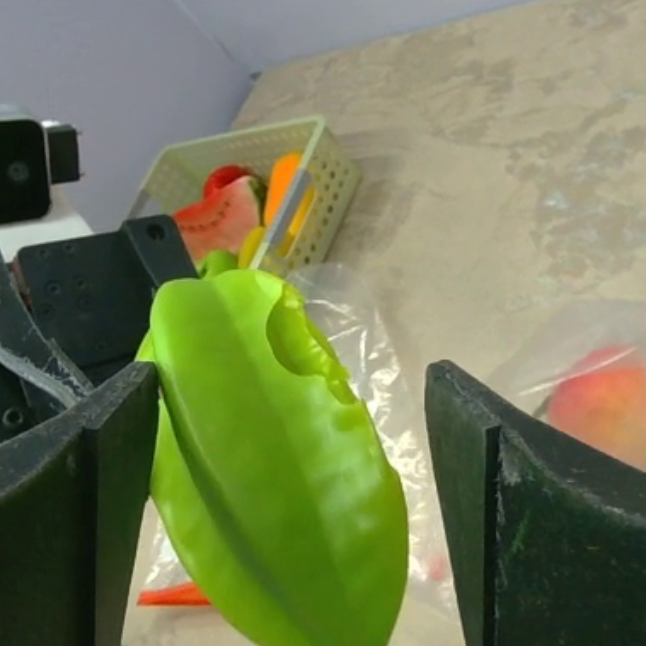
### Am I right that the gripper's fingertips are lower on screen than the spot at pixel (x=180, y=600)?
Nope

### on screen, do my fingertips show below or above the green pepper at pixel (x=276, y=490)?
Above

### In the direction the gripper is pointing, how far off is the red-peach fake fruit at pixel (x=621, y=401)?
About 9.2 cm

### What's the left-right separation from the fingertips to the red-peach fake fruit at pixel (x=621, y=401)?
16.6 cm to the right

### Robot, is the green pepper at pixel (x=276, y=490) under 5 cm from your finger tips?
Yep

